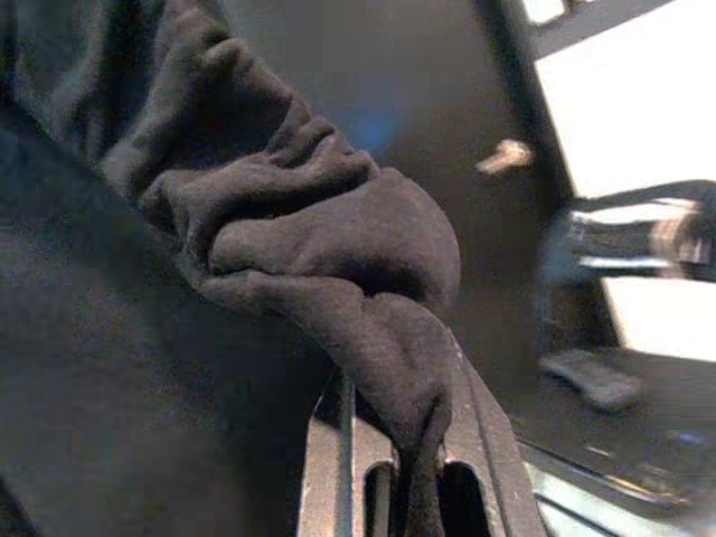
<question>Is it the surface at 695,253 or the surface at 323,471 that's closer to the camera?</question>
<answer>the surface at 323,471</answer>
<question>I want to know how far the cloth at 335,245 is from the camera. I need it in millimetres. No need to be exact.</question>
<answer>~89 mm</answer>
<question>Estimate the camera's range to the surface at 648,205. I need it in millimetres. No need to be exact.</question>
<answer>~766 mm</answer>
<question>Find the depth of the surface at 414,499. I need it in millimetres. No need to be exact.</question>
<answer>~67 mm</answer>
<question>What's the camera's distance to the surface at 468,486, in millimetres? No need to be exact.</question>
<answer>~65 mm</answer>
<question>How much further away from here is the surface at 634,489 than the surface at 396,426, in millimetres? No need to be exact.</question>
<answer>~545 mm</answer>
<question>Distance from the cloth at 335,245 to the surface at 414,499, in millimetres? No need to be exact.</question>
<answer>~46 mm</answer>
